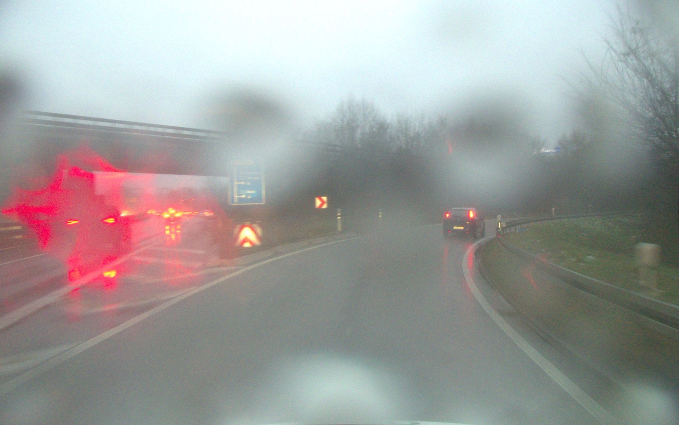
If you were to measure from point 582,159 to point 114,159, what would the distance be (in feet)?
106

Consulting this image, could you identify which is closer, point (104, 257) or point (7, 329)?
point (7, 329)

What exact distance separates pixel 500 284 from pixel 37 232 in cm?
1581

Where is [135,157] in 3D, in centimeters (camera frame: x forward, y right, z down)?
(4316, -1580, -372)

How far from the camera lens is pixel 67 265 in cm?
2063

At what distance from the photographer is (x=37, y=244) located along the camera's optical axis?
773 inches

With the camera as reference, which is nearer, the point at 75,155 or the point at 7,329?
the point at 7,329

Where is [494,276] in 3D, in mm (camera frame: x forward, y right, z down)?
(13256, 3463, 1483)

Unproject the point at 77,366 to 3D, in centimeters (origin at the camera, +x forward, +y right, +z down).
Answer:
(566, -265, 148)

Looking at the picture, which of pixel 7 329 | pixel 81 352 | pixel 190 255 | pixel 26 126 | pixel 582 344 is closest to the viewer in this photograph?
pixel 81 352

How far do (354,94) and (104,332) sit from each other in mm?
20359

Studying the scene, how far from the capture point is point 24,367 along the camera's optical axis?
5423 mm

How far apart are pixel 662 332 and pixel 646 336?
0.16 m

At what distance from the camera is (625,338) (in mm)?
5966

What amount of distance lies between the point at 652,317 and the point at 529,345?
1.48m

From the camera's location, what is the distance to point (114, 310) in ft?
28.0

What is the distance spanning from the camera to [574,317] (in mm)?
7850

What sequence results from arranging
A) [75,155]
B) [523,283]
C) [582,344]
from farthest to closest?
[75,155], [523,283], [582,344]

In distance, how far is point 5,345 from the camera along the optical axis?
636 cm

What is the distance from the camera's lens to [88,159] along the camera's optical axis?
133ft

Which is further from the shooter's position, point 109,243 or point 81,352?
point 109,243

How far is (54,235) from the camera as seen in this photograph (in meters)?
20.5

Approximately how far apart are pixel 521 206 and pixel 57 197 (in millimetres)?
37460
